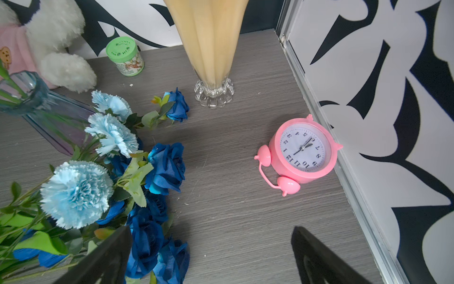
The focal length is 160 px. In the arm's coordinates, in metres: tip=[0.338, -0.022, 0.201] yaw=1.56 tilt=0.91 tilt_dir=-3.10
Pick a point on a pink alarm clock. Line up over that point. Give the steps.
Pink alarm clock: at (303, 153)
Going straight down, the gripper lands at: (226, 227)
Gap right in the image ≈ 0.137 m
Gap up in the image ≈ 0.111 m
Image right, in the arm's axes = (cos(yaw), sin(yaw)) = (cos(1.56), sin(1.56)) = (0.011, 1.000)
Image up, in the arm's axes = (-sin(yaw), cos(yaw)) = (-1.000, 0.011)
Move = gap right × image right + gap up × image up = 0.137 × (0.011, 1.000) + 0.111 × (-1.000, 0.011) = (-0.109, 0.138) m
Goal = tip + move = (0.338, -0.022) + (-0.109, 0.138) = (0.229, 0.116) m
Length of the move = √((-0.109)² + 0.138²) = 0.176 m
Lined up before moving (within 0.02 m)? 0.176 ≥ 0.02, so no
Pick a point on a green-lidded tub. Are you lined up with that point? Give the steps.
Green-lidded tub: at (124, 55)
Going straight down, the gripper lands at: (226, 227)
Gap right in the image ≈ -0.223 m
Gap up in the image ≈ 0.319 m
Image right, in the arm's axes = (cos(yaw), sin(yaw)) = (cos(1.56), sin(1.56)) = (0.011, 1.000)
Image up, in the arm's axes = (-sin(yaw), cos(yaw)) = (-1.000, 0.011)
Move = gap right × image right + gap up × image up = -0.223 × (0.011, 1.000) + 0.319 × (-1.000, 0.011) = (-0.321, -0.219) m
Goal = tip + move = (0.338, -0.022) + (-0.321, -0.219) = (0.017, -0.241) m
Length of the move = √((-0.321)² + (-0.219)²) = 0.389 m
Lined up (within 0.02 m)? 0.389 ≥ 0.02, so no
